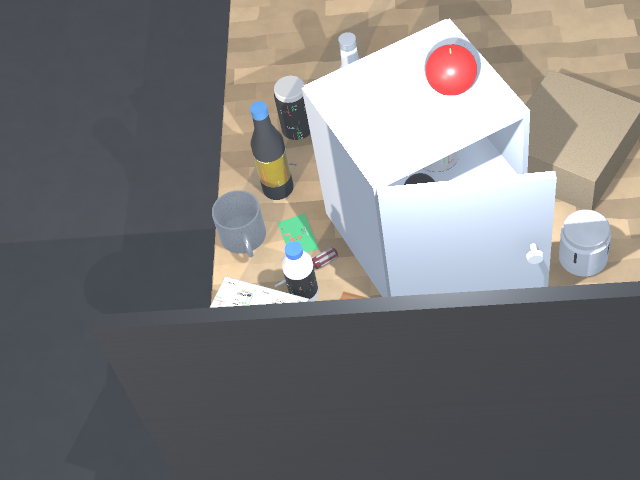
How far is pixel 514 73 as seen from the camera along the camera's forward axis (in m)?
2.30

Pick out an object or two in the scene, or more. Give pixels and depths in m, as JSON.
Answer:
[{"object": "bottle", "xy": [299, 272], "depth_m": 1.966}, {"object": "jar", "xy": [291, 107], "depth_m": 2.180}]

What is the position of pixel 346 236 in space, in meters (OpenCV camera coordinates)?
(0.048, -0.006, 2.084)

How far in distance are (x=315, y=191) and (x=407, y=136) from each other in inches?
16.89

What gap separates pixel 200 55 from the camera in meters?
3.29

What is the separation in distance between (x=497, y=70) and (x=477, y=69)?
471mm

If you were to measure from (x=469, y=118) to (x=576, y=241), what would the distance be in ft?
1.03

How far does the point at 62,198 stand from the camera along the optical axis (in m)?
3.06

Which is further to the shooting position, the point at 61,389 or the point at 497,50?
the point at 61,389

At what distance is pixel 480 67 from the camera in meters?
1.85

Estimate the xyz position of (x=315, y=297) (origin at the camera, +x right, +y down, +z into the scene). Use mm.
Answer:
(-8, 102, 2047)

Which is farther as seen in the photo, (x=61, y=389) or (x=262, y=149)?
(x=61, y=389)

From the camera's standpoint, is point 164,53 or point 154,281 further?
point 164,53

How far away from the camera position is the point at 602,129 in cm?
207.2

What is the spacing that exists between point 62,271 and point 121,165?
35.1cm

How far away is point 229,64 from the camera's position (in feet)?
7.89

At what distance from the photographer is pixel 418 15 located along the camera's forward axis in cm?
241.9

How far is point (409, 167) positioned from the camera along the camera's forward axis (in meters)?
1.76
